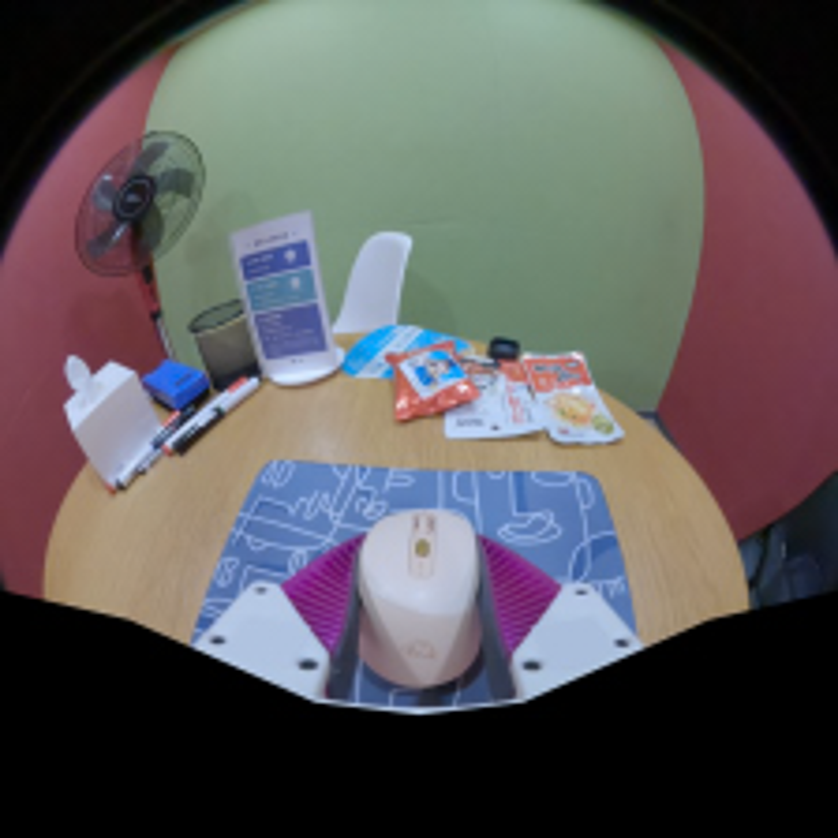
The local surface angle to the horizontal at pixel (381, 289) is 68 deg.
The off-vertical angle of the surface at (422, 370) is 79 deg.
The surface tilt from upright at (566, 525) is 90 deg.
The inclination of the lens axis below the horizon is 40 deg.
